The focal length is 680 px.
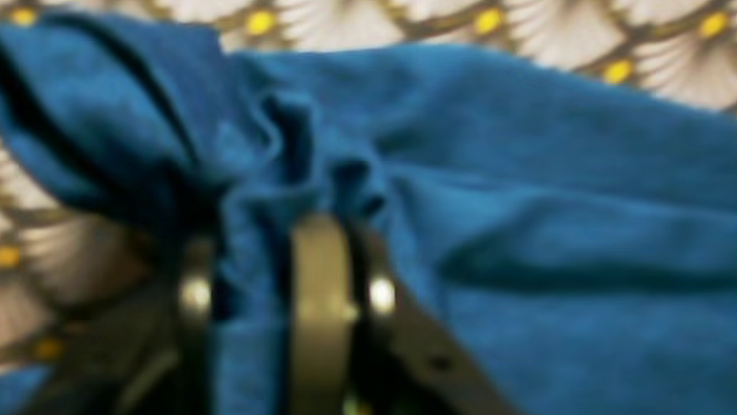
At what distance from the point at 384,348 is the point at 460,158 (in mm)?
85

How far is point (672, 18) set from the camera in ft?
0.66

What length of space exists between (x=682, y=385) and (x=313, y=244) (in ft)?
0.37

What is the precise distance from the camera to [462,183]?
0.546ft

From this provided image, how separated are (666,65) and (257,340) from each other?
0.491 feet

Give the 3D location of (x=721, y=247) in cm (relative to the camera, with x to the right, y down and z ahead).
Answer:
(8.3, 1.1, 17.5)

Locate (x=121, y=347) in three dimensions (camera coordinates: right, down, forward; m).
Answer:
(-0.033, 0.018, 0.085)

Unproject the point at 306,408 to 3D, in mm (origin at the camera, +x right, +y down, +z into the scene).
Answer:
(-9, 30, 97)

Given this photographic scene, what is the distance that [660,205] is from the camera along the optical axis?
176 mm

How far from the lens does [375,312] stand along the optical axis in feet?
0.32

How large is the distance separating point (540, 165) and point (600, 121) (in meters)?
0.02

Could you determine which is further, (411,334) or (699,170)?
(699,170)

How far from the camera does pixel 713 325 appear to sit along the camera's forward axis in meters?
0.17

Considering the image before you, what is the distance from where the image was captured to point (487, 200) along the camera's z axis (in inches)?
6.45

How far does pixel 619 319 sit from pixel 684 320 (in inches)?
0.62

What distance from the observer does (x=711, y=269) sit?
17.4 cm

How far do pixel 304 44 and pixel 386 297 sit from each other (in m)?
0.10

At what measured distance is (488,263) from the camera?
164 mm

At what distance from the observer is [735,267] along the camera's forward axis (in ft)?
0.57
